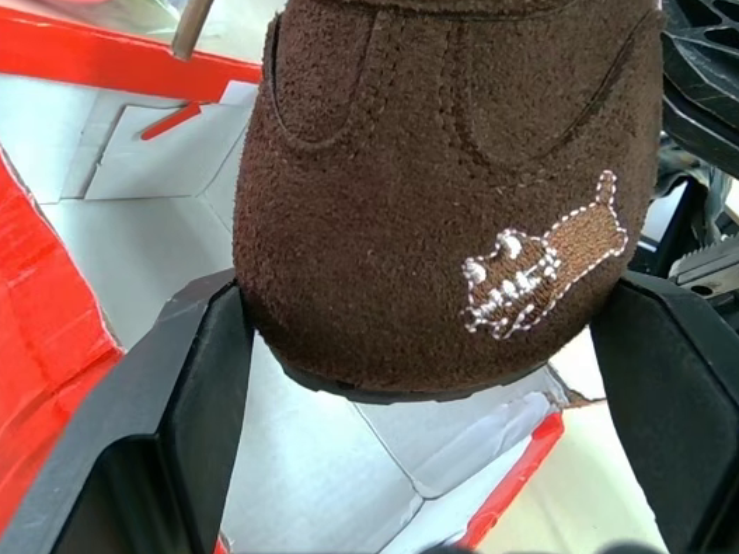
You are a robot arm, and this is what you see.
From where the picture was taken, the point at (306, 445) is about 229 mm away.
The estimated depth of the point at (285, 347) from the camera is 91 mm.
When the point at (59, 251) and the point at (537, 286) are compared by camera distance, the farther is the point at (59, 251).
